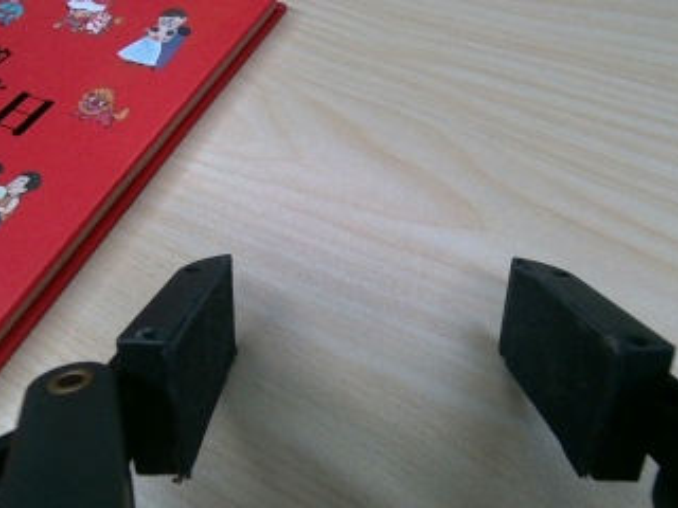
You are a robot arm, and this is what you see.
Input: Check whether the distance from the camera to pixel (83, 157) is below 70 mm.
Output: No
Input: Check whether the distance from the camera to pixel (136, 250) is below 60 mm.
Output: No
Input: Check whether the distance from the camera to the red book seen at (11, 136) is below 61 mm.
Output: No
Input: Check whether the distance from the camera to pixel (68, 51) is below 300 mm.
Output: Yes
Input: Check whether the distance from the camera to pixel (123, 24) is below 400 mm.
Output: Yes
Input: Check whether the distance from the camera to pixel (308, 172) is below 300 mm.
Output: Yes
